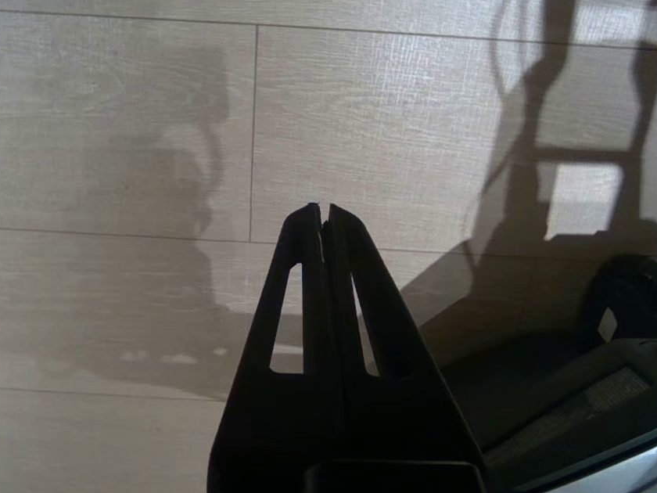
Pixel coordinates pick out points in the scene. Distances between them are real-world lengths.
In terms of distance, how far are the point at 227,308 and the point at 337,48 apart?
0.912 ft

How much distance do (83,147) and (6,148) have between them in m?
0.074

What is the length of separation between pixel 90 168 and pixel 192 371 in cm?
24.6

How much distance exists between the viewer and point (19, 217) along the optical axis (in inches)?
18.70

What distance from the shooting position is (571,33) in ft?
1.471

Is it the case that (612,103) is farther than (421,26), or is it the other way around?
(612,103)

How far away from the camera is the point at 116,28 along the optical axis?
1.364ft

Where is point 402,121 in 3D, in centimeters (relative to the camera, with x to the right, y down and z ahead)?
(6.6, -11.3, 46.7)

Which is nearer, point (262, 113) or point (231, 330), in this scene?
point (262, 113)

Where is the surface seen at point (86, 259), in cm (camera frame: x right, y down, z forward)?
(-24.7, 1.3, 49.7)

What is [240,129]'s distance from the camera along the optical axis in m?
0.459

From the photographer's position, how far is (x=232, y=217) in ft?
1.612

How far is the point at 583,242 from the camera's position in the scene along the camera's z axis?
0.529 metres

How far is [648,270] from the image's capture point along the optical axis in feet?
1.554

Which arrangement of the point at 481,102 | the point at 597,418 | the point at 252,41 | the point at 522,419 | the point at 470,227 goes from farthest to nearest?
the point at 470,227 > the point at 481,102 > the point at 252,41 > the point at 522,419 > the point at 597,418

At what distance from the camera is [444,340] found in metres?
0.564

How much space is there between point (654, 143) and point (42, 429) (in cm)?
71.9

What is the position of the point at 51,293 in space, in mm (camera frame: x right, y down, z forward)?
(-293, 50, 511)

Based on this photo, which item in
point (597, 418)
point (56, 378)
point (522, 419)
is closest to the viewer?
point (597, 418)

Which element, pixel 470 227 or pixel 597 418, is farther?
pixel 470 227

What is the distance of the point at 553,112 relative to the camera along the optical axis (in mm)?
474

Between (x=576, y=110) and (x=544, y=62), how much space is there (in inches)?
2.13

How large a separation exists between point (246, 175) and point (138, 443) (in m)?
0.363
